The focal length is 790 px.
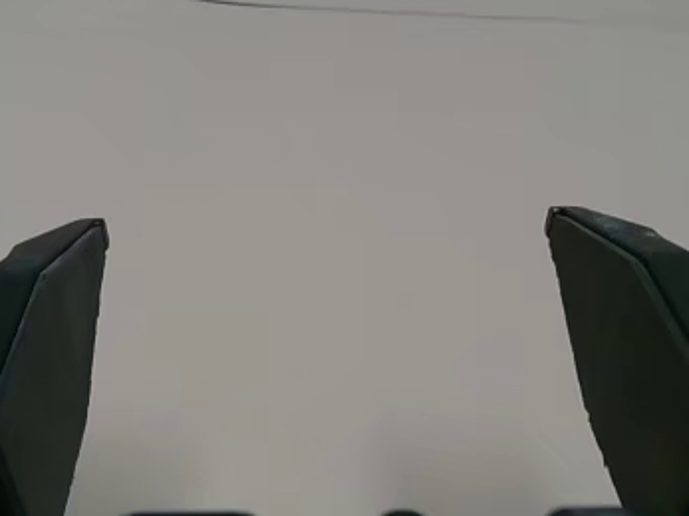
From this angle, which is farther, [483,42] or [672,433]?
[483,42]

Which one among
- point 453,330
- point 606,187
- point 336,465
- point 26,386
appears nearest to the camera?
point 26,386

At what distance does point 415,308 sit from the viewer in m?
0.232

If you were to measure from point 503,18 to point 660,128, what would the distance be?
12.5cm

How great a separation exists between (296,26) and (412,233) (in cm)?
17.9

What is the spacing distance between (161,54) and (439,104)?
131mm

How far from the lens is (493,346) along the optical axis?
0.222m

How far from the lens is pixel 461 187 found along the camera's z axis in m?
0.287

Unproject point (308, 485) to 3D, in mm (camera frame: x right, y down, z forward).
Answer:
(-8, 51, 179)

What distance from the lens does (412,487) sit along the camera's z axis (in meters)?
0.182

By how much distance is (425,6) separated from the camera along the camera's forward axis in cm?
43.0

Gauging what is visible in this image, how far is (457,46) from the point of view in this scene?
39.1 centimetres

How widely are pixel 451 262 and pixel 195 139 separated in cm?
11.2

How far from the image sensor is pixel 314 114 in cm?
32.2

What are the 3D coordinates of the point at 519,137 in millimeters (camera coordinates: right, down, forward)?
(70, -49, 320)

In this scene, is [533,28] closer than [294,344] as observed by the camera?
No

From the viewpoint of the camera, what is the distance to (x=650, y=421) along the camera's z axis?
0.094m

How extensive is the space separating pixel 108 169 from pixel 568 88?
209 millimetres

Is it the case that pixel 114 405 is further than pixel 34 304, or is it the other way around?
pixel 114 405

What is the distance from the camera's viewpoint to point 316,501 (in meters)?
0.176

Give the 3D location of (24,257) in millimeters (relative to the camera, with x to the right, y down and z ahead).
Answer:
(-41, 0, 97)

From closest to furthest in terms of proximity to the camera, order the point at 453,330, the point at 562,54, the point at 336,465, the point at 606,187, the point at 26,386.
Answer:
the point at 26,386 → the point at 336,465 → the point at 453,330 → the point at 606,187 → the point at 562,54

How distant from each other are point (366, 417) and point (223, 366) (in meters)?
0.039
